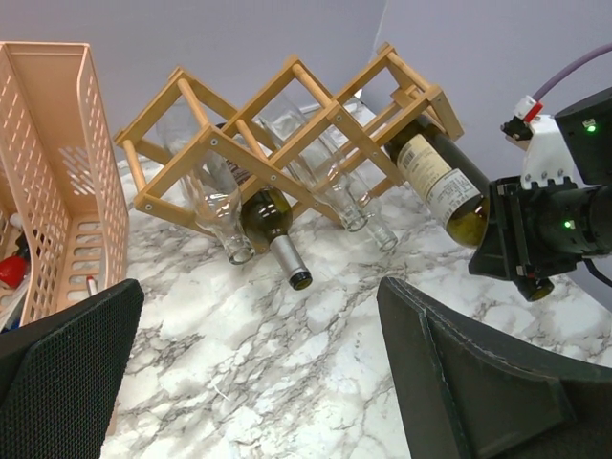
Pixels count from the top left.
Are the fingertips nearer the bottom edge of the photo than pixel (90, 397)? No
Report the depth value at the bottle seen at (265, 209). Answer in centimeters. About 54.6 cm
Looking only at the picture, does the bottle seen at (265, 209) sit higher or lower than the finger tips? Higher
